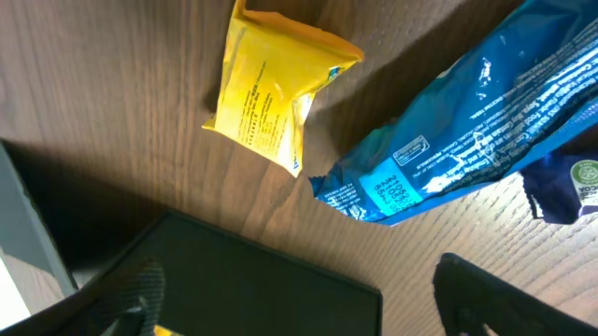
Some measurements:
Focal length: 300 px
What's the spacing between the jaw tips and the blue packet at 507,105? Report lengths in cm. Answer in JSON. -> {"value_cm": 9.3}
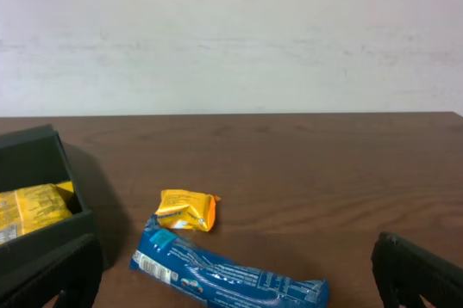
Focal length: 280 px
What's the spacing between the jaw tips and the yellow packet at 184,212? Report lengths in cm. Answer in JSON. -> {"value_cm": 22.3}
